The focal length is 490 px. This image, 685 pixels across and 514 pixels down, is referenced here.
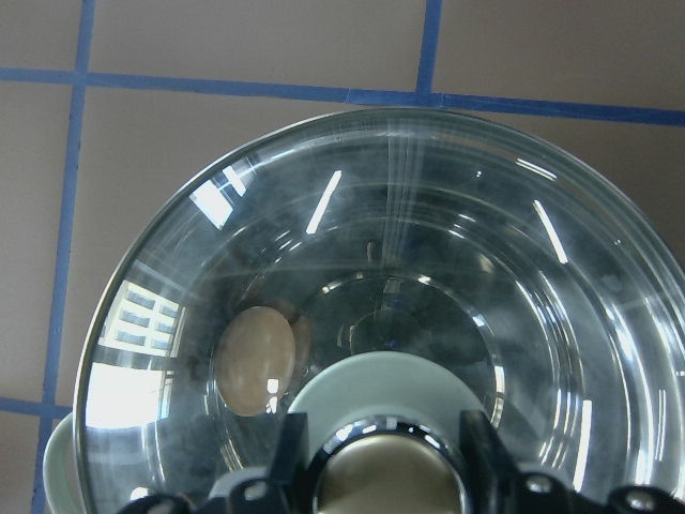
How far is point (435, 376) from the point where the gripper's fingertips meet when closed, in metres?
0.027

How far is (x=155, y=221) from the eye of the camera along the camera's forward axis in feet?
0.636

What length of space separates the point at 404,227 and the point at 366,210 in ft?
0.075

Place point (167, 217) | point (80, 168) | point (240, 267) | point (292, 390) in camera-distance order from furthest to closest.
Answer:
point (80, 168) → point (292, 390) → point (240, 267) → point (167, 217)

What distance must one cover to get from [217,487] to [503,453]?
71mm

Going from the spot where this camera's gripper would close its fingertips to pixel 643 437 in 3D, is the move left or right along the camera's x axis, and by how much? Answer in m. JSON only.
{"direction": "right", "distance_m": 0.103}

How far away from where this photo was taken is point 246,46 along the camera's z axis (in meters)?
0.339

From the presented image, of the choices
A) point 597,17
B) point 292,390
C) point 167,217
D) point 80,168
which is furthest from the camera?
point 80,168

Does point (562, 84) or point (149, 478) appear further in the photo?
point (562, 84)

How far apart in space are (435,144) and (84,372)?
0.169 meters

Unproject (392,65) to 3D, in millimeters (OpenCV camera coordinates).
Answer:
(29, -125, 330)

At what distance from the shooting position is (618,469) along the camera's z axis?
201mm

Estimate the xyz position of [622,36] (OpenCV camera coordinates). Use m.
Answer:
(0.175, -0.139, 0.315)

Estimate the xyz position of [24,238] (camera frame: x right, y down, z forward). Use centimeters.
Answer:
(-23.3, -1.1, 35.4)

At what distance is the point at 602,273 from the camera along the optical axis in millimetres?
198

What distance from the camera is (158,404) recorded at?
210mm

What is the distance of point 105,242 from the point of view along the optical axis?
348 mm

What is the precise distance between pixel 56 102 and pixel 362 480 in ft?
1.147

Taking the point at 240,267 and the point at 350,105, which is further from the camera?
the point at 350,105

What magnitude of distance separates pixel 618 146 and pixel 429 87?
0.413ft

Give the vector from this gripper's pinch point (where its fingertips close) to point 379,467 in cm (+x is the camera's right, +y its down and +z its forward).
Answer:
(-0.3, -0.2, -2.6)

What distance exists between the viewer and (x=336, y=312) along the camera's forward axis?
27.5 centimetres

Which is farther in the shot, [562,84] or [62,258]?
[62,258]

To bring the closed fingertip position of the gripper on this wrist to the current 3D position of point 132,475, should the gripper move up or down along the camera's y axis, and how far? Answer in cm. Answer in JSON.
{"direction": "down", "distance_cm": 2.9}

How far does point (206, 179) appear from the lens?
198 mm

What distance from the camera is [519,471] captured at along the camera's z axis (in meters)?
0.116

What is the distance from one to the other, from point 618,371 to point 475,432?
0.098 meters
